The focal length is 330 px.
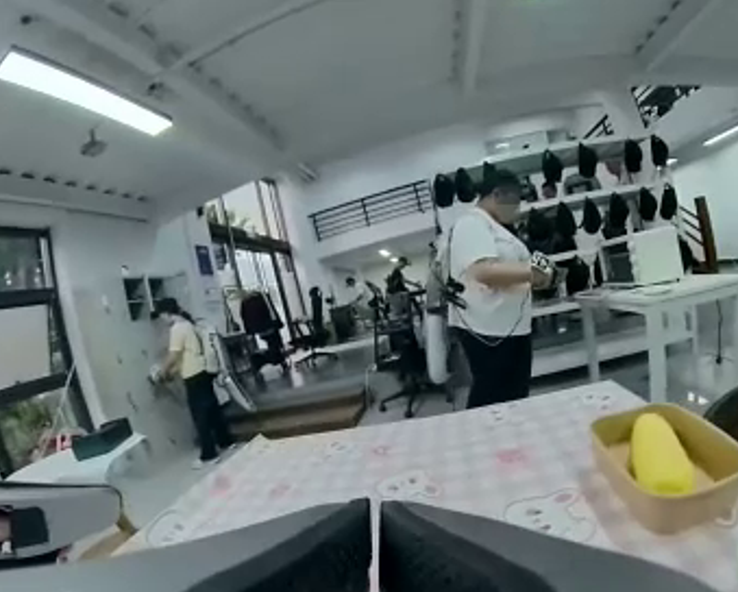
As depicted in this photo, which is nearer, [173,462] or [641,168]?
[641,168]

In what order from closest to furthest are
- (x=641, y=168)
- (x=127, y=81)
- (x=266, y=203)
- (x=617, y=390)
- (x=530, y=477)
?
1. (x=530, y=477)
2. (x=617, y=390)
3. (x=127, y=81)
4. (x=641, y=168)
5. (x=266, y=203)

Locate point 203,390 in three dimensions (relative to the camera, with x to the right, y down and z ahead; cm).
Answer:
(-146.6, 80.6, 264.6)

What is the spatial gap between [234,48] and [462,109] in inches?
84.40

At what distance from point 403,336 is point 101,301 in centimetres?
277.1

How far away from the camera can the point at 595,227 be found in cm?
224.5

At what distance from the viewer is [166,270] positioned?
366.6 cm

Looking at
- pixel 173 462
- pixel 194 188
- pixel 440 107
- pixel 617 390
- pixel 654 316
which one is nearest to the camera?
pixel 617 390

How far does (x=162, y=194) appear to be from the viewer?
3.58 m

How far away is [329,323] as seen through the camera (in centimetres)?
498.0

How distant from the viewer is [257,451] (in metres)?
0.60

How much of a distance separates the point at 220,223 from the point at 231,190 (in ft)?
4.39

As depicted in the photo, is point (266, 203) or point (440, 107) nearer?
point (440, 107)

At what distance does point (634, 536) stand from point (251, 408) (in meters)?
3.33

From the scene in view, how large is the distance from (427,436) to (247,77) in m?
2.89

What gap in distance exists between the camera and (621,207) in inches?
86.29

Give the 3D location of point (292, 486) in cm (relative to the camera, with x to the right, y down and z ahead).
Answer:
(-11.6, 28.2, 43.5)

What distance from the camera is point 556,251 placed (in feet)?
7.86

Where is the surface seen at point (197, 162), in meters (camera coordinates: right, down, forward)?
(-1.763, -1.420, 3.140)

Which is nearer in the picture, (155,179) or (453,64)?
(453,64)

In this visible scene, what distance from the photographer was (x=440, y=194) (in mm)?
2483

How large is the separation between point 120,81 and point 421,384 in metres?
3.28

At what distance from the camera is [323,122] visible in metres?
3.32
